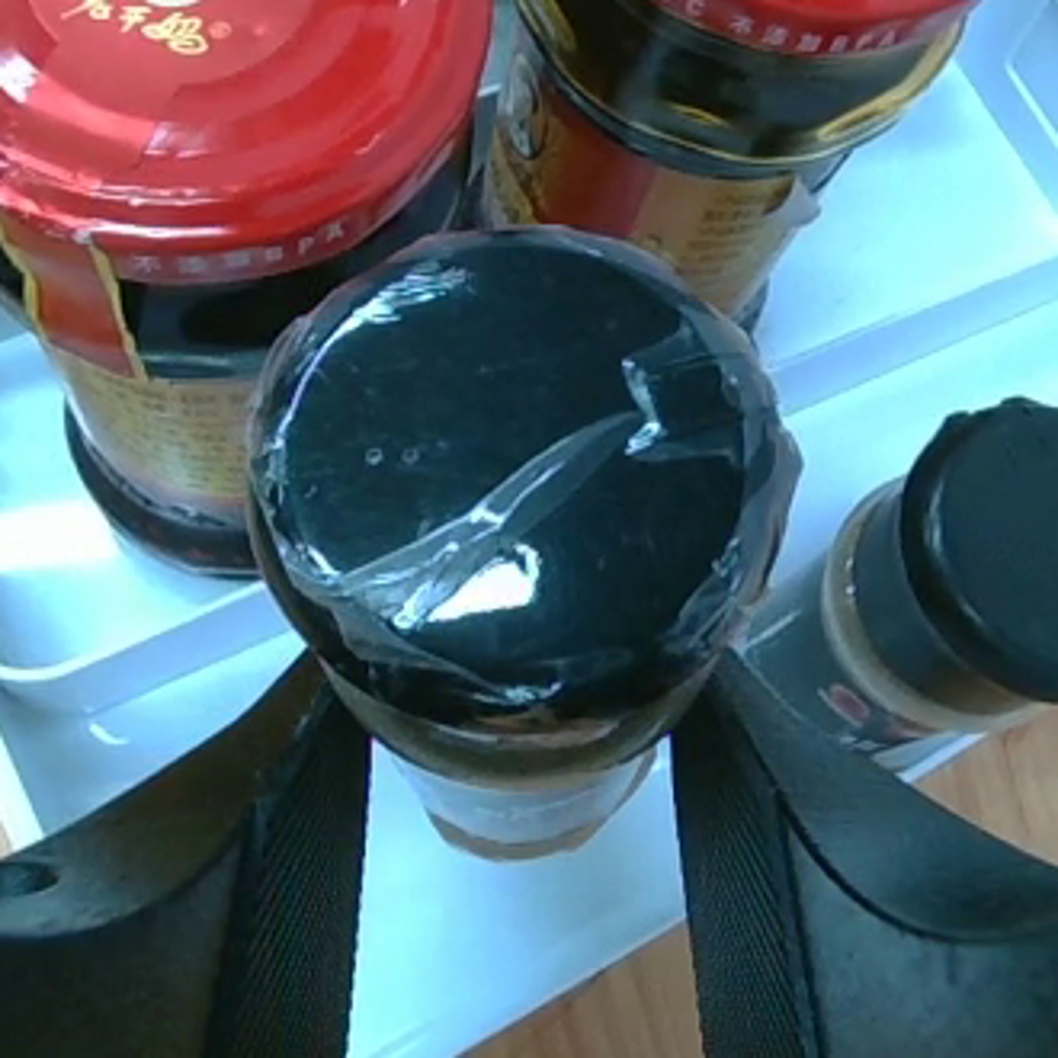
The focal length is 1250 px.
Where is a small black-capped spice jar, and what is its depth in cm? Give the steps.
Pixel: (527, 466)
Edge pixels: (369, 276), (682, 706)
Apparent size = √((682 − 369)² + (706 − 276)²) = 532 px
True size ≈ 4.0 cm
Distance from the camera = focal length × true size ÷ apparent size = 1250 × 4.0 ÷ 532 = 9.4 cm
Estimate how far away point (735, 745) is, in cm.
10.7
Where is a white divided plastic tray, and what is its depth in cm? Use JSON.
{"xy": [1046, 139], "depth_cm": 29.8}
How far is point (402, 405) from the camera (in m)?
0.09
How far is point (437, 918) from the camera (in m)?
0.23
